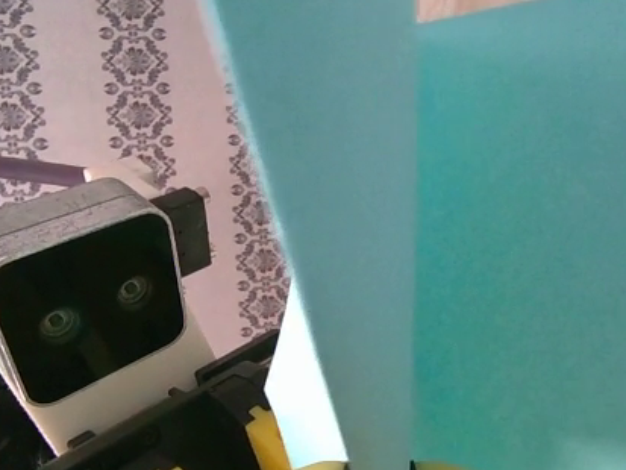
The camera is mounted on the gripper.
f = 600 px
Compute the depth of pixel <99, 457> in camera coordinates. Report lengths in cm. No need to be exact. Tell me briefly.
Pixel <99, 457> appears at a camera distance of 15 cm.
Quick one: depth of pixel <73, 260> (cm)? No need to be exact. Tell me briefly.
The range from the camera to pixel <73, 260> is 14 cm.
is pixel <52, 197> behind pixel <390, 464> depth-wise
Yes
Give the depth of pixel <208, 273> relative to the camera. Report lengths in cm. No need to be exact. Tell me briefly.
The camera sees pixel <208, 273> at a depth of 75 cm.
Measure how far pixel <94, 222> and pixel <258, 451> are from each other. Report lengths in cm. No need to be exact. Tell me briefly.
The segment joining pixel <94, 222> and pixel <258, 451> has a length of 7 cm.
